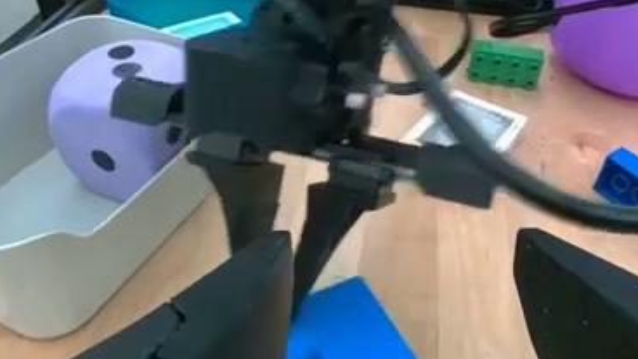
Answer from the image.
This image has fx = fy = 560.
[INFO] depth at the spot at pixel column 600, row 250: 13.9 inches
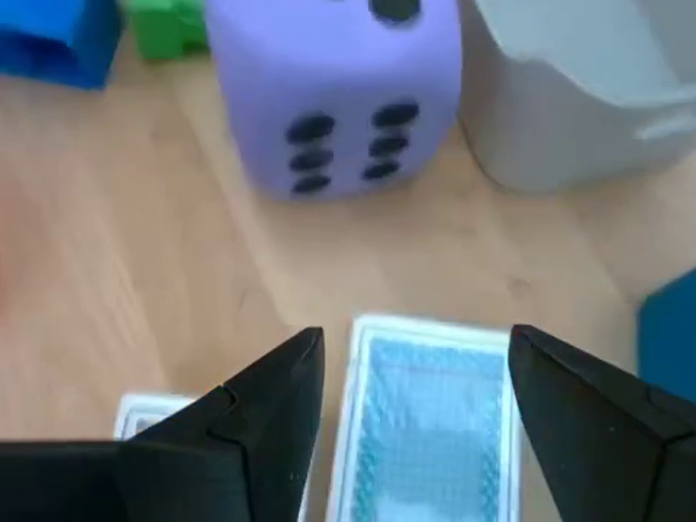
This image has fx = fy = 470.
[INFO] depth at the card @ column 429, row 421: 6.6 inches
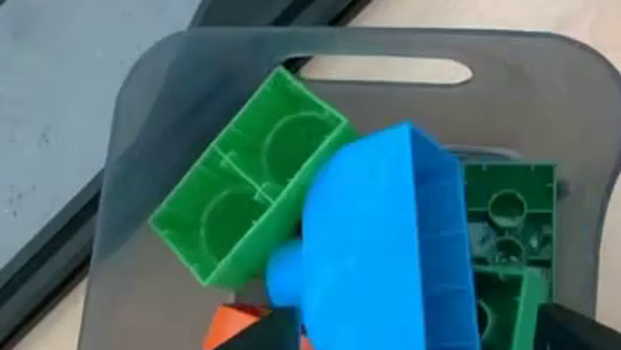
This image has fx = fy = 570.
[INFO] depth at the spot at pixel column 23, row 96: 51.3 inches
